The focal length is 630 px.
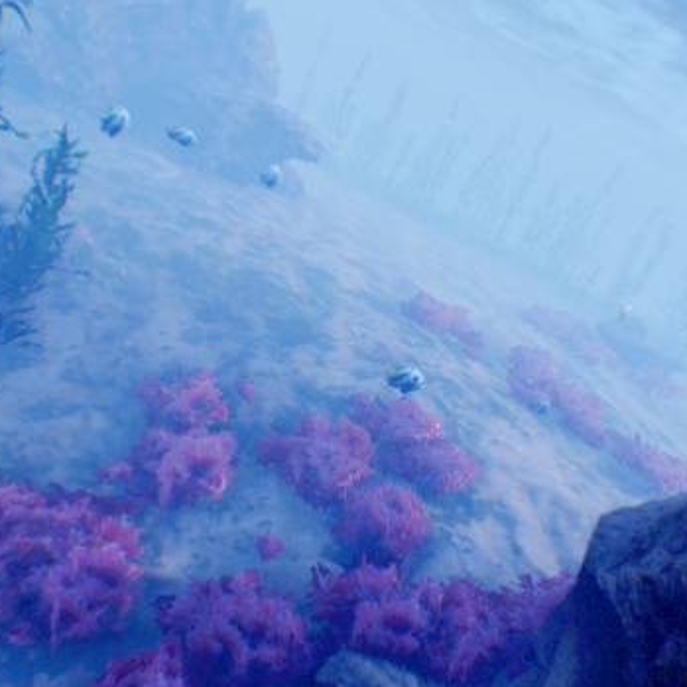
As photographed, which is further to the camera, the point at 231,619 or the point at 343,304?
the point at 343,304

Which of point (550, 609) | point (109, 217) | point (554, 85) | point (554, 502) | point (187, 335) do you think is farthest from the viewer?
point (554, 85)

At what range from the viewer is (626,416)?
17783 mm

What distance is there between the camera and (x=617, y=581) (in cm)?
464

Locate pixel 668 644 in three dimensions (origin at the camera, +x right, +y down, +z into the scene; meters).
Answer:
(1.94, 1.79, 3.54)

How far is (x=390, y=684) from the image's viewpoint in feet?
18.2

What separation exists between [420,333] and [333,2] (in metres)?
61.1

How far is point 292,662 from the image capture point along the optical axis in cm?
600

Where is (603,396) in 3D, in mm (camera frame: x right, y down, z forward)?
(8102, 1657, 18702)

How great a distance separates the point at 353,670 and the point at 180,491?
3.74m

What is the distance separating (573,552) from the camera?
29.5 feet

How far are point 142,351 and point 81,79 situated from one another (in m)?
14.5

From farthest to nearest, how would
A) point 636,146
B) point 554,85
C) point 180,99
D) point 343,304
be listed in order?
point 636,146, point 554,85, point 180,99, point 343,304

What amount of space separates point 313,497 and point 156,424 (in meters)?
2.46

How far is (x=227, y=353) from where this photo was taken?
1172 cm

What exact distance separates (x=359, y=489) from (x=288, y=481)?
1.30m

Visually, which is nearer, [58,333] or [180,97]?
[58,333]

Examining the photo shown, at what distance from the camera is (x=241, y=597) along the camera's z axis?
6.50 meters

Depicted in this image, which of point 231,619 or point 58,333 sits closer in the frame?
point 231,619

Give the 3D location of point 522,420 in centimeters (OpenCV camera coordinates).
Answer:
(399, 170, 1348)

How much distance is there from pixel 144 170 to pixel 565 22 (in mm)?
23614

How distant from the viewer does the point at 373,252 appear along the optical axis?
2319 centimetres
